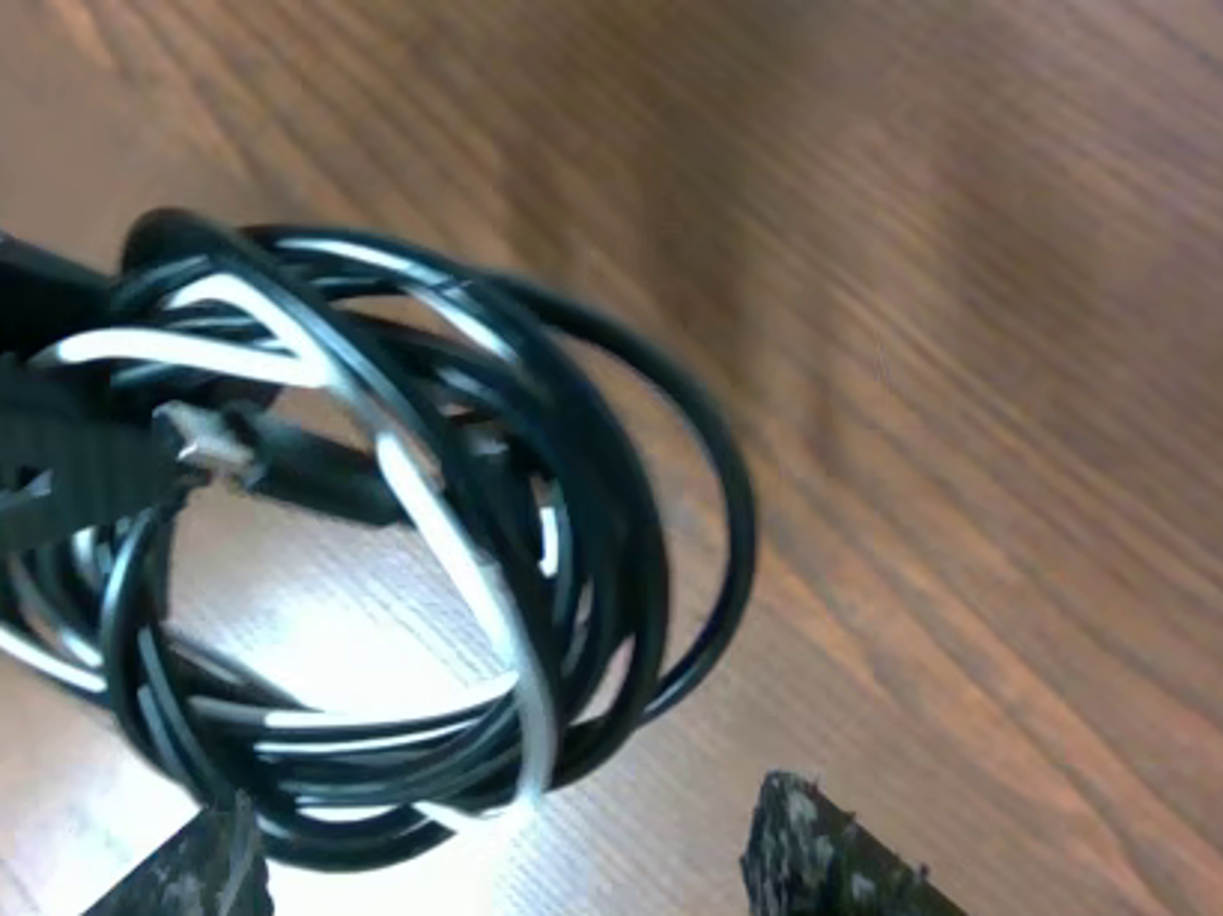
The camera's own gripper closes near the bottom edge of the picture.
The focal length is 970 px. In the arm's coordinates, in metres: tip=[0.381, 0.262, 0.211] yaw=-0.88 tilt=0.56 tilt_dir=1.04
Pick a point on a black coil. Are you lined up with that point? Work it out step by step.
Black coil: at (475, 401)
Where the gripper would land: (542, 811)
Gap right in the image ≈ -0.003 m
Gap up in the image ≈ 0.051 m
Image right, in the arm's axes = (cos(yaw), sin(yaw)) = (cos(-0.88), sin(-0.88)) = (0.637, -0.771)
Image up, in the arm's axes = (-sin(yaw), cos(yaw)) = (0.771, 0.637)
Move = gap right × image right + gap up × image up = -0.003 × (0.637, -0.771) + 0.051 × (0.771, 0.637) = (0.037, 0.035) m
Target = tip + move = (0.381, 0.262) + (0.037, 0.035) = (0.418, 0.297) m
Distance to move = √(0.037² + 0.035²) = 0.051 m
Lined up (within 0.02 m)? 0.051 ≥ 0.02, so no
